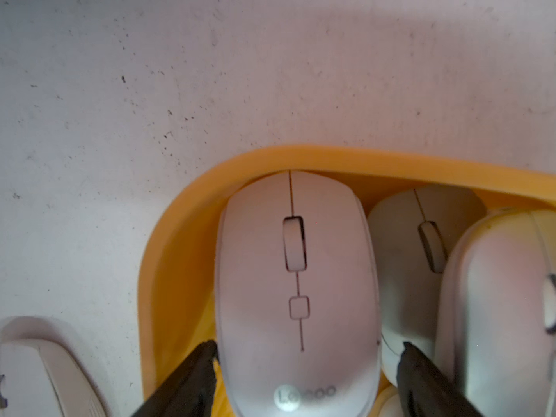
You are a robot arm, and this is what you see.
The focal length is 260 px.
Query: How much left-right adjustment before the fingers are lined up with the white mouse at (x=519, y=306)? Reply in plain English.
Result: Measured sideways from the fingers, the position of the white mouse at (x=519, y=306) is 2.5 inches right.
